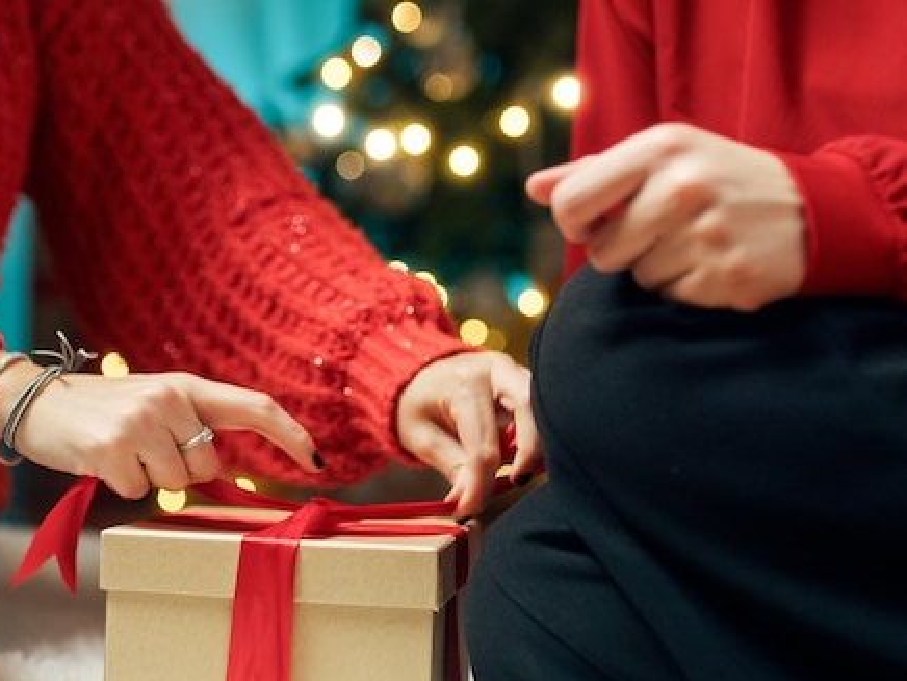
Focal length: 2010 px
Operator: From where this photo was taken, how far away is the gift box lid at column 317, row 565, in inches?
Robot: I'd say 38.8 inches.
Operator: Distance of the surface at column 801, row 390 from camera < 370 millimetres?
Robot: No
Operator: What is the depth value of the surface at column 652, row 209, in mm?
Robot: Estimated at 872 millimetres.
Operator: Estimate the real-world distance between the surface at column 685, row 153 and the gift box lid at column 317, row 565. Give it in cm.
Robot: Just about 27.1 centimetres.
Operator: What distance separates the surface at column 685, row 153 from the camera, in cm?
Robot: The camera is 87.3 centimetres from the surface at column 685, row 153.
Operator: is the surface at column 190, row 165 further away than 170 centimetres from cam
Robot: No
